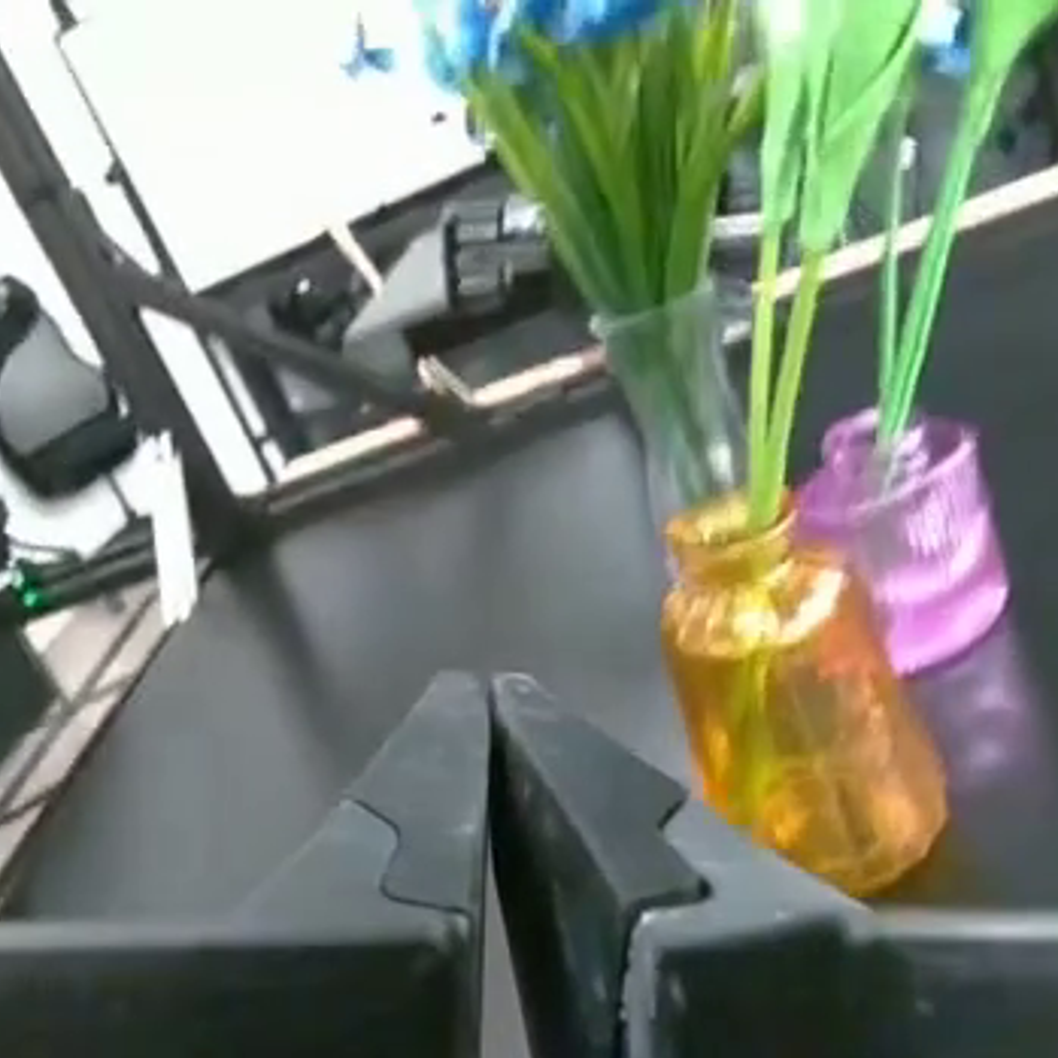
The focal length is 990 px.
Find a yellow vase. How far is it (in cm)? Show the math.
Location: (823, 774)
Opposite edges: (704, 508), (874, 890)
Span in pixels = sqrt((874 - 704)^2 + (890 - 508)^2) = 418 px
Physical span ≈ 11.7 cm
Distance from the camera = focal length * physical span / span in pixels = 990 * 11.7 / 418 = 27.7 cm
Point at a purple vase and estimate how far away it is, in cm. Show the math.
Location: (895, 504)
Opposite edges: (871, 410), (928, 664)
Span in pixels = sqrt((928 - 871)^2 + (664 - 410)^2) = 260 px
Physical span ≈ 9.2 cm
Distance from the camera = focal length * physical span / span in pixels = 990 * 9.2 / 260 = 35.0 cm
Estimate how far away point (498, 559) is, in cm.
56.8
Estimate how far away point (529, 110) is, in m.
0.31
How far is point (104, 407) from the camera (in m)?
3.69
